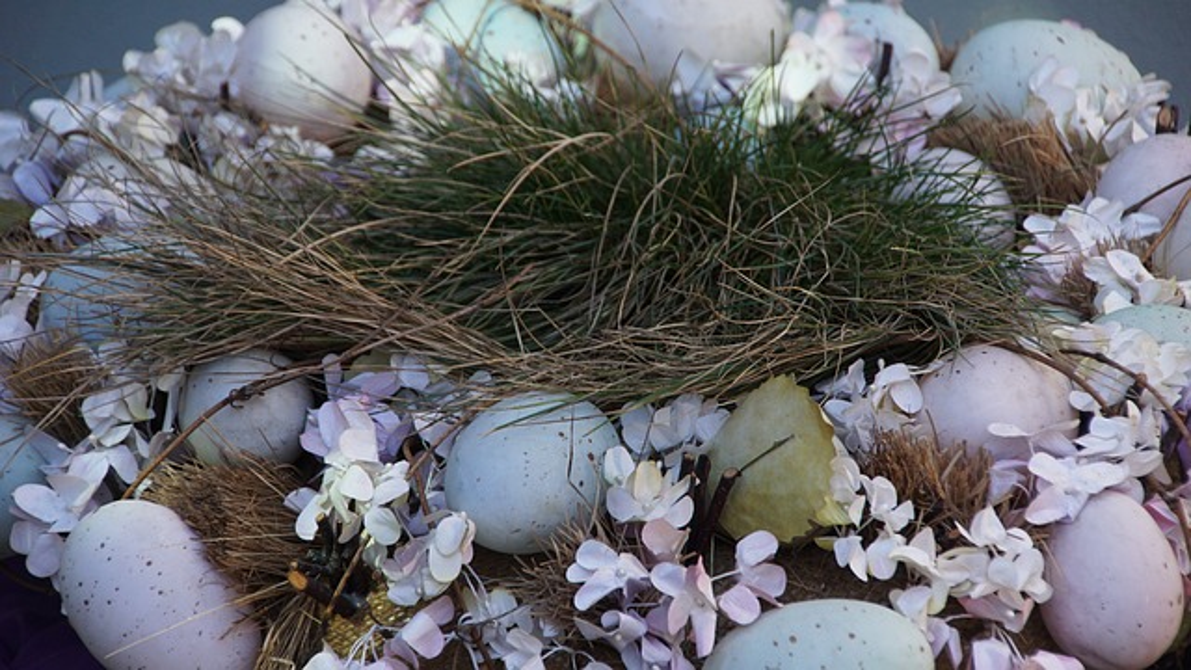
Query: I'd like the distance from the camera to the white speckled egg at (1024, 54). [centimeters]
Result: roughly 71.2 centimeters
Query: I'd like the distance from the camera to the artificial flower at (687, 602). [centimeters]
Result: roughly 52.4 centimeters
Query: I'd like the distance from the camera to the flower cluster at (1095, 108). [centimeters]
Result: roughly 69.4 centimeters
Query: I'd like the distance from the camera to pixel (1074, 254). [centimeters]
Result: roughly 61.7 centimeters
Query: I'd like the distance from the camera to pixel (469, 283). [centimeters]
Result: roughly 61.9 centimeters
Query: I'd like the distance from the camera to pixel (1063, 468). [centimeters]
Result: roughly 54.5 centimeters
